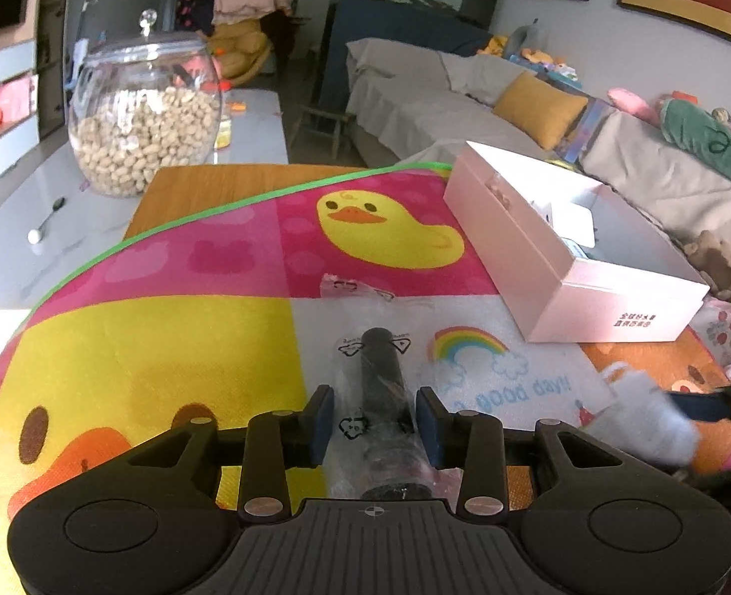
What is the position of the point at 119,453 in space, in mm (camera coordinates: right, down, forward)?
(-107, 66, 125)

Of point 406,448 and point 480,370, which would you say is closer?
point 406,448

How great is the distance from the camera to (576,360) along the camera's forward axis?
0.23 meters

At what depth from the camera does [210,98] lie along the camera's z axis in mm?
534

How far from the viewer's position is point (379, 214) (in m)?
0.32

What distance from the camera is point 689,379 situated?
236 mm

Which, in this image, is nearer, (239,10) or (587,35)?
(587,35)

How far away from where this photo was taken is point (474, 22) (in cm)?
193.4

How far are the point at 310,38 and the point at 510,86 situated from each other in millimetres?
2927

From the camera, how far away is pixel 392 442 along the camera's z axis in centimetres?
13.4

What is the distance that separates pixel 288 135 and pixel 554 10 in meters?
1.66

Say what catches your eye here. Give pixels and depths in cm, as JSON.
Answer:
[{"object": "black cylinder", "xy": [383, 377], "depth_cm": 16.2}, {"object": "open white carton", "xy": [571, 258], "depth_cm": 19.5}]

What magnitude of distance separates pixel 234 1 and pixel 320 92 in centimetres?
86.7

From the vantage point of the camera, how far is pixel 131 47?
15.18 inches

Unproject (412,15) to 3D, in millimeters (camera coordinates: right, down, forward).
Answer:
(262, -1652, 1718)

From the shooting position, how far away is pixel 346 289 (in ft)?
0.77

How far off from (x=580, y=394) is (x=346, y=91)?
7.104ft

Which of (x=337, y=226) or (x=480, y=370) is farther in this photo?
(x=337, y=226)
